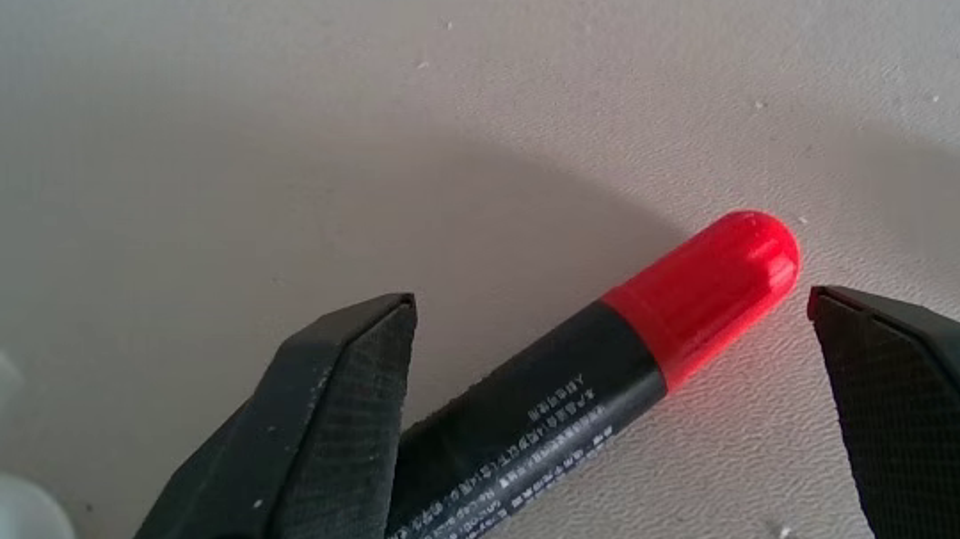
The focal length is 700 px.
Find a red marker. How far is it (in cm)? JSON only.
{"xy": [472, 463], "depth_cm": 10.6}
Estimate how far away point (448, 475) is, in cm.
10.5
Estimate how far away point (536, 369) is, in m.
0.114
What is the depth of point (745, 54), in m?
0.166
